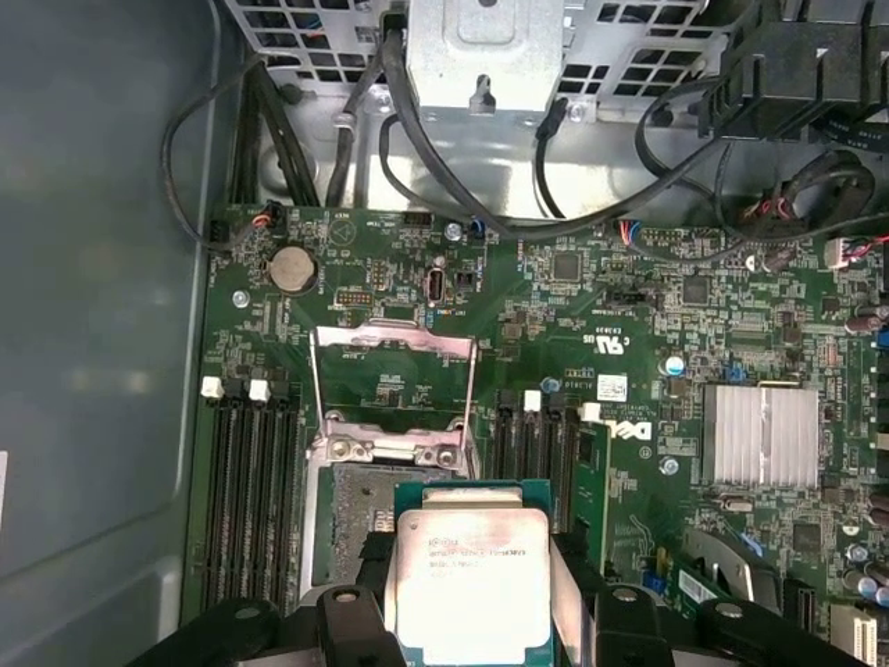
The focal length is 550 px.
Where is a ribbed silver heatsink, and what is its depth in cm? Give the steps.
Location: (757, 435)
Opposite edges: (761, 484), (764, 388)
Size in the image = √((764 - 761)² + (484 - 388)²) = 96 px
Actual size ≈ 4.1 cm
Distance from the camera = focal length · actual size / size in the image = 550 · 4.1 / 96 = 23.5 cm
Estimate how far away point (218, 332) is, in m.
0.249
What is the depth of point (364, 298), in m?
0.249
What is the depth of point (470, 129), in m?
0.268
